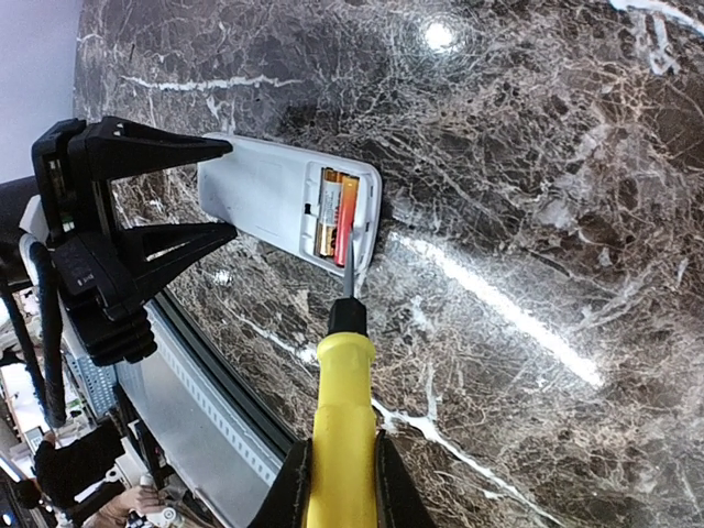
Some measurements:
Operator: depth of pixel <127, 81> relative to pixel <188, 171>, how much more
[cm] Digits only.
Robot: 4.4
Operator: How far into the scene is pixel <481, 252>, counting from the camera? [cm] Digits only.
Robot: 14.6
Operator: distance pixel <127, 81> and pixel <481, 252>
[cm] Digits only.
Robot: 37.6
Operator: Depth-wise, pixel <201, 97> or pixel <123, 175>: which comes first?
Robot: pixel <123, 175>
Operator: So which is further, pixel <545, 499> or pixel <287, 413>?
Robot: pixel <287, 413>
